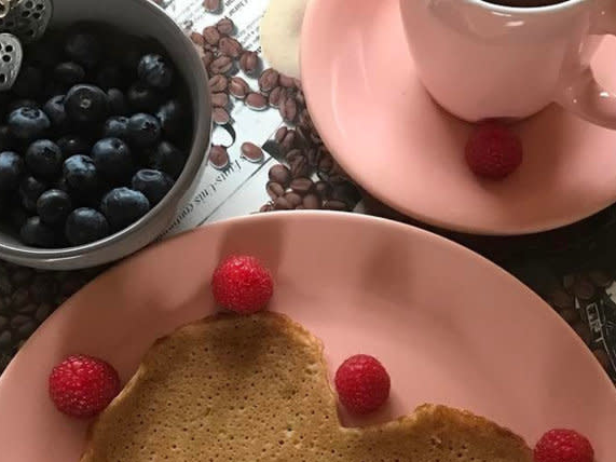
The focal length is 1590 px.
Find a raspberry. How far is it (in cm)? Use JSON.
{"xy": [82, 385], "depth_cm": 53.2}
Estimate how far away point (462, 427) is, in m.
0.544
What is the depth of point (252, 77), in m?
0.585
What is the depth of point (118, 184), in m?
0.531
